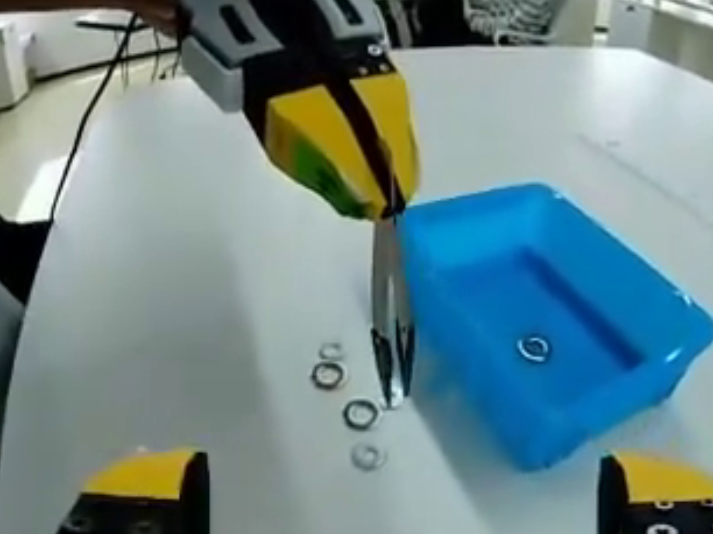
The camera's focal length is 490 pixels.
1. How far from the camera would you say the surface at (43, 143) is?
About 252.5 cm from the camera.
2. How far from the camera would you say the surface at (234, 304) is?
About 31.1 cm from the camera.
3. How far from the camera would you say the surface at (329, 474) is?
About 21.5 cm from the camera.
4. How far from the camera would you say the surface at (287, 423) is?
About 23.8 cm from the camera.
